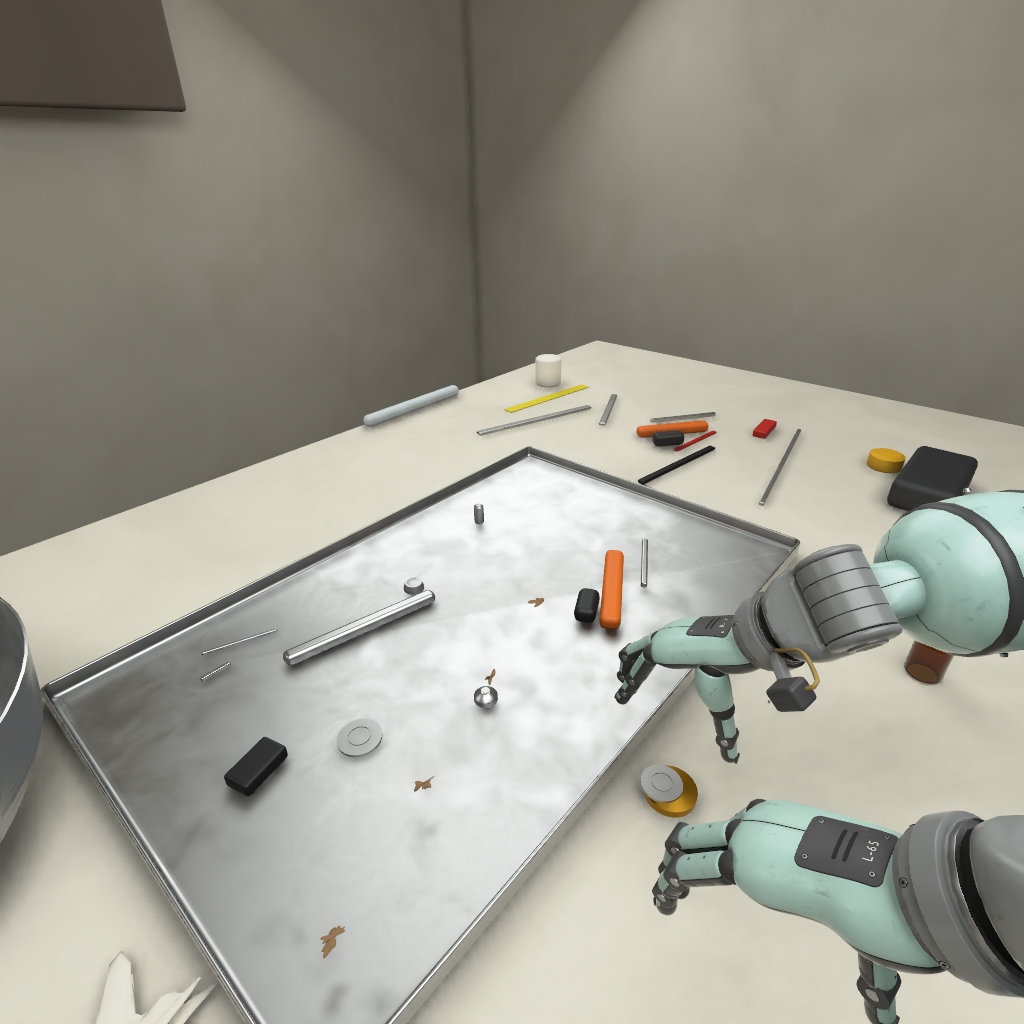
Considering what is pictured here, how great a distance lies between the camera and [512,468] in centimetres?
132.0

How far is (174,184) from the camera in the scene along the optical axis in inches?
79.83

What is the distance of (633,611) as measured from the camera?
90.7cm

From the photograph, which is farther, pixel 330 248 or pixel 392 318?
pixel 392 318

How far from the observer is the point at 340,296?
2623 mm

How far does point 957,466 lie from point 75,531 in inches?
65.88

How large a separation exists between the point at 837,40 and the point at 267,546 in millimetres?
2190

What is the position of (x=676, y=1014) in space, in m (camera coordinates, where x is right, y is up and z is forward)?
(0.131, -0.401, 0.489)

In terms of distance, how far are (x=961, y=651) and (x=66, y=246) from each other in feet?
7.83

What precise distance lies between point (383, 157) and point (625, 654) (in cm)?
261.6

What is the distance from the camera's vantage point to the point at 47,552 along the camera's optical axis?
1069 mm

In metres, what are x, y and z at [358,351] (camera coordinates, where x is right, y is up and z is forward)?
(-0.698, 0.729, 2.783)

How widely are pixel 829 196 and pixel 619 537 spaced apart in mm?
1668

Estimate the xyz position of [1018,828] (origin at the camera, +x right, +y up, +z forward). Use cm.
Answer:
(20.5, -12.8, 24.8)

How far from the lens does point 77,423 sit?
2.04 m

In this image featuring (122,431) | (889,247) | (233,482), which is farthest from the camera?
(122,431)

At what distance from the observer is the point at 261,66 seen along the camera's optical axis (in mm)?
2107

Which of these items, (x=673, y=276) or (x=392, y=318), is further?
(x=392, y=318)

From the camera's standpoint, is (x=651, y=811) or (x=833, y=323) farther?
(x=833, y=323)

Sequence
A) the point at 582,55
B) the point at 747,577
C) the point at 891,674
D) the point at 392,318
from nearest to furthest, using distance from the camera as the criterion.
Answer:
the point at 891,674, the point at 747,577, the point at 582,55, the point at 392,318

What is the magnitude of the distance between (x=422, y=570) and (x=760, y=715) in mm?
539

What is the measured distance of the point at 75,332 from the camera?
1957 mm

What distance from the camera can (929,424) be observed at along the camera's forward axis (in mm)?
1522
